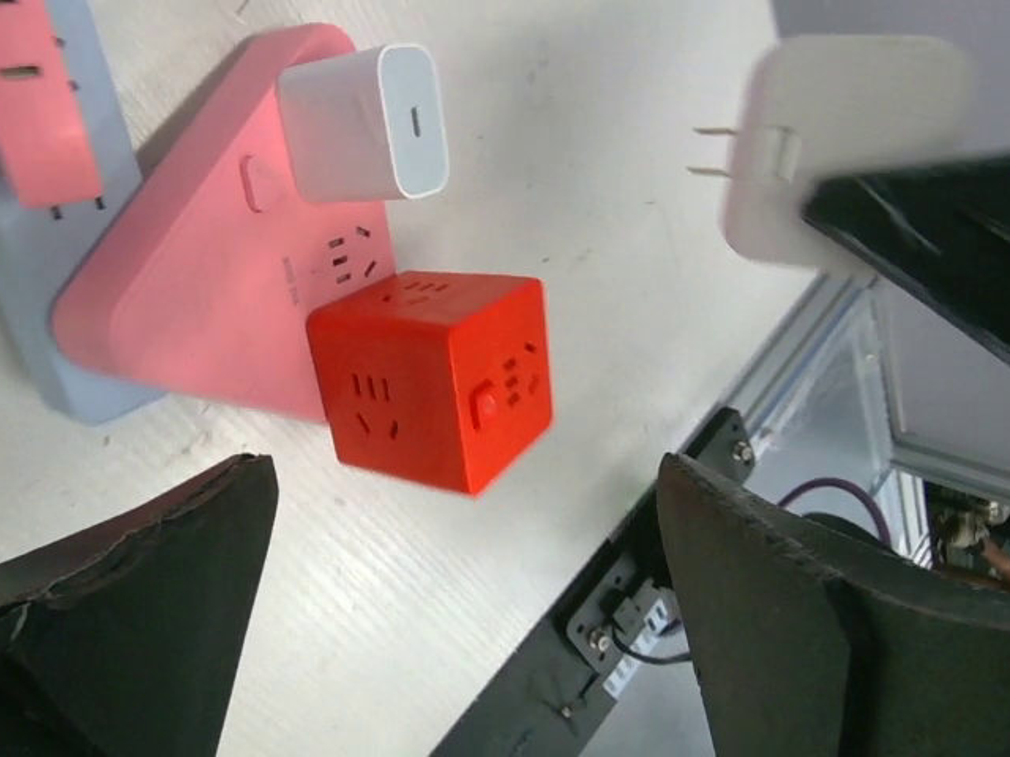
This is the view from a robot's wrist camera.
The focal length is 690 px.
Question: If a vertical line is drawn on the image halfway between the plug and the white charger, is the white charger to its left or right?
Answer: left

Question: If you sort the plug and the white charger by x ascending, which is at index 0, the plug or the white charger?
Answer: the white charger

